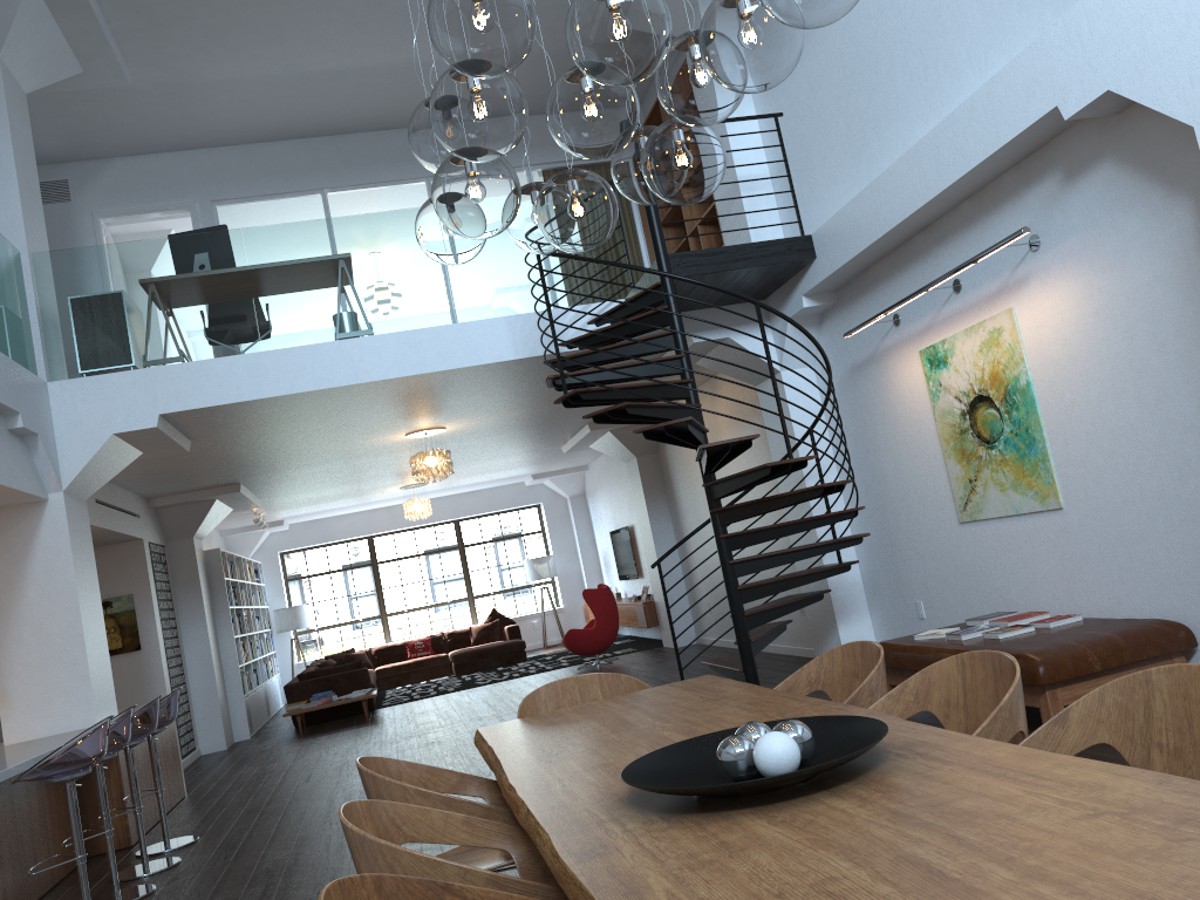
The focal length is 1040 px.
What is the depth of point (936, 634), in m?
6.23
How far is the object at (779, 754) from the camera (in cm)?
220.1
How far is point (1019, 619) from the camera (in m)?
6.04
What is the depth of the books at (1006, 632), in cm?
570.0
